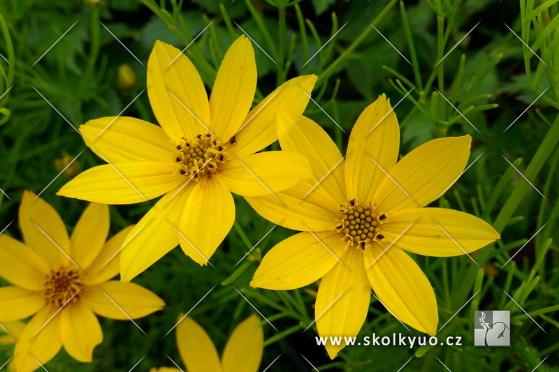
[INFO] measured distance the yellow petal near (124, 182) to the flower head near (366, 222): 1.8 inches
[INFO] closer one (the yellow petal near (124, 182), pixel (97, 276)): the yellow petal near (124, 182)
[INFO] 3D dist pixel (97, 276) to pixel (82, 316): 0.4 inches
